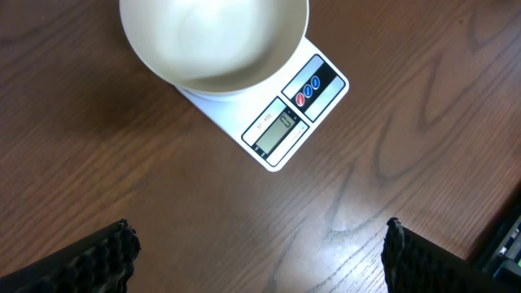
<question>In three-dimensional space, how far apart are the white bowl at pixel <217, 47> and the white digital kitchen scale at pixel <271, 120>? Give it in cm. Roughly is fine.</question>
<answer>10</answer>
